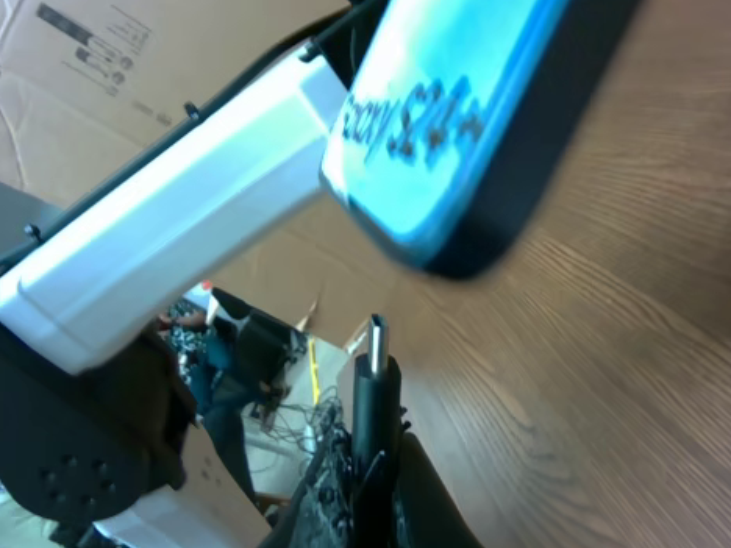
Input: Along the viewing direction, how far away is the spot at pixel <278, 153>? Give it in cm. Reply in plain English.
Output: The spot at pixel <278, 153> lies at roughly 21.5 centimetres from the camera.
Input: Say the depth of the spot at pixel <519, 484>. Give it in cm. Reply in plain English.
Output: The image puts the spot at pixel <519, 484> at a depth of 46.8 centimetres.
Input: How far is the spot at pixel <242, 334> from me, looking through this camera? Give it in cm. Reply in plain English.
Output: The spot at pixel <242, 334> lies at roughly 353.4 centimetres from the camera.
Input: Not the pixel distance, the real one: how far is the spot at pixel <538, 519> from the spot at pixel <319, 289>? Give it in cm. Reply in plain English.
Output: In the real scene, the spot at pixel <538, 519> and the spot at pixel <319, 289> are separated by 56.2 centimetres, point to point.
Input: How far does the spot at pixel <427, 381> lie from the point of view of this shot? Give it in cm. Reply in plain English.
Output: Seen from the camera, the spot at pixel <427, 381> lies at a depth of 68.8 centimetres.
